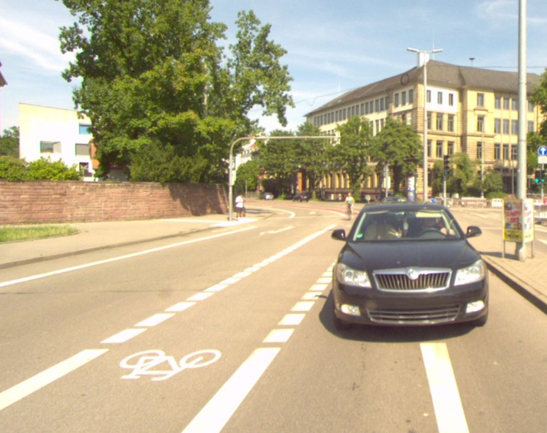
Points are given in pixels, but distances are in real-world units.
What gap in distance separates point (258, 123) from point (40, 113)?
59.9m

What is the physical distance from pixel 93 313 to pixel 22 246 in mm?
10845

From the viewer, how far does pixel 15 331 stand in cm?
727

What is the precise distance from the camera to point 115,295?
939 cm

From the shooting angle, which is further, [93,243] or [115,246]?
[93,243]

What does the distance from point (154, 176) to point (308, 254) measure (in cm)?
2016

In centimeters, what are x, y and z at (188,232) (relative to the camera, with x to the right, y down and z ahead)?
(-336, 69, 2281)

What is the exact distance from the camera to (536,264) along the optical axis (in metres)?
8.84

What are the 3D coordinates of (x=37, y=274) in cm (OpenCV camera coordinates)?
(-508, 130, 1259)

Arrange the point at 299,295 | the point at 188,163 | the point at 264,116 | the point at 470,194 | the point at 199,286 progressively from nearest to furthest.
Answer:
1. the point at 299,295
2. the point at 199,286
3. the point at 188,163
4. the point at 264,116
5. the point at 470,194

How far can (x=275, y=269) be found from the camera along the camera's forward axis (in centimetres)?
1128

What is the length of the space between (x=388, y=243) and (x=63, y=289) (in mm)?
6765

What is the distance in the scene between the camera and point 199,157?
32977 millimetres

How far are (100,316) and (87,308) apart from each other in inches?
31.0

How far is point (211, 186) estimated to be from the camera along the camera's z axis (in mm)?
37465

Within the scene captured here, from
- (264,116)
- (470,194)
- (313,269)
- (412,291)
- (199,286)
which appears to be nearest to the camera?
(412,291)

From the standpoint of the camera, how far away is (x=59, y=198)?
2777 cm

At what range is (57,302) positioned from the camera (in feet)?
30.0

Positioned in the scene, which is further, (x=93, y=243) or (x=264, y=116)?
(x=264, y=116)

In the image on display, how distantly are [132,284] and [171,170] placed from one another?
22297mm

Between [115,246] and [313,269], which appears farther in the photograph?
[115,246]

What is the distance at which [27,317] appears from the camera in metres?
8.11

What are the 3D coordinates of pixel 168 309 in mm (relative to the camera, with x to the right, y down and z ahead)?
(-1454, 1400, 7897)
